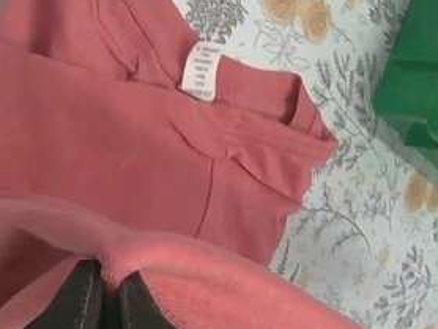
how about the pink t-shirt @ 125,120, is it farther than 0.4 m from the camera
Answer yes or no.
no
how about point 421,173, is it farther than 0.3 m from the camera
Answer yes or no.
yes
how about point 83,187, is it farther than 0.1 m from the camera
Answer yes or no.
yes
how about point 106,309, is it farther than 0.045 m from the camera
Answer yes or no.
yes
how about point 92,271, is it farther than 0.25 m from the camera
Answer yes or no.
no
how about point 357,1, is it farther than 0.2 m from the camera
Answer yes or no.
yes
